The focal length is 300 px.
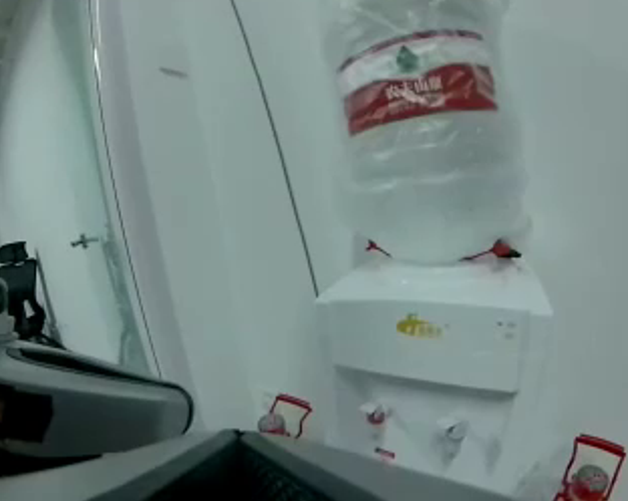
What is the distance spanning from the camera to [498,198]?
369 millimetres

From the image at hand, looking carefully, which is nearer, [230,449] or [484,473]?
[230,449]

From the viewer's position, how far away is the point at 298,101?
63.3 cm

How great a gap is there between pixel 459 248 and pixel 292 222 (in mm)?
385

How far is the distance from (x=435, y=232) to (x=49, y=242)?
2.041m

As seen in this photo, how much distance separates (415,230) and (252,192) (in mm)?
441

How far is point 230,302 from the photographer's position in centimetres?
84.9

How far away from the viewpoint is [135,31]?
619 millimetres

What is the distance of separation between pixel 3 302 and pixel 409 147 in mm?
410

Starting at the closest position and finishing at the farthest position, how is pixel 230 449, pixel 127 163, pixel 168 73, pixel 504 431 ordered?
pixel 230 449, pixel 504 431, pixel 127 163, pixel 168 73

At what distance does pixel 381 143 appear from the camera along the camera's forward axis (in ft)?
1.259

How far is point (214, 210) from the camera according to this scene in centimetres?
81.3

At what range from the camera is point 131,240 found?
0.617 metres

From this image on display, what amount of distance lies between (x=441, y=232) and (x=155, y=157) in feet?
2.108

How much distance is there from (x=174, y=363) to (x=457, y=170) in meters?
0.728

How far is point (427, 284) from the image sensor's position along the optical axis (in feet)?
1.256

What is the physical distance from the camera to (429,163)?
0.368 m

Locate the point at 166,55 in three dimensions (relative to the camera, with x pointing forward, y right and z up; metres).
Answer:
(0.694, -0.369, 0.542)

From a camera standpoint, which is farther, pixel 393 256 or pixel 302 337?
pixel 302 337

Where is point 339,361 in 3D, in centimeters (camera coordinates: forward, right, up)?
(41.2, 3.9, -15.2)

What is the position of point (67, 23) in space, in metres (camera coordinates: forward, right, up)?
(0.510, -0.562, 0.594)

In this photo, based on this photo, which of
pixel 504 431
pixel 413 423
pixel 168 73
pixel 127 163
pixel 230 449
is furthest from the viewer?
pixel 168 73

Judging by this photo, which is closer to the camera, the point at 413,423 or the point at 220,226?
the point at 413,423
